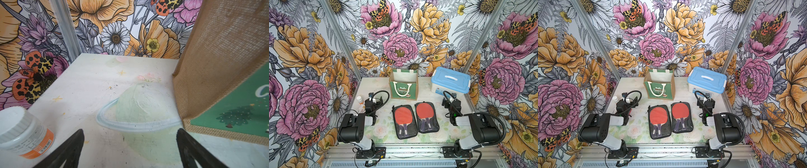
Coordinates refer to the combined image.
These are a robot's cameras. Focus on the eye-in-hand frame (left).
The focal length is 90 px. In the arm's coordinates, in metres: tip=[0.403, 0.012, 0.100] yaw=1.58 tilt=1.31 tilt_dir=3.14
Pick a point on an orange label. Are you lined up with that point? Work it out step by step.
Orange label: at (42, 146)
Spot straight below the gripper: (129, 158)
Error right in the image ~ -0.139 m
Error up in the image ~ 0.009 m
Image right, in the arm's axes = (cos(yaw), sin(yaw)) = (cos(1.58), sin(1.58)) = (-0.009, 1.000)
Image up, in the arm's axes = (-sin(yaw), cos(yaw)) = (-1.000, -0.009)
Move = error right * image right + error up * image up = -0.139 * (-0.009, 1.000) + 0.009 * (-1.000, -0.009) = (-0.008, -0.139) m
Goal = tip + move = (0.403, 0.012) + (-0.008, -0.139) = (0.395, -0.127) m
Length of the move = sqrt((-0.008)**2 + (-0.139)**2) = 0.139 m
Lined up (within 0.02 m)? 0.139 >= 0.02, so no
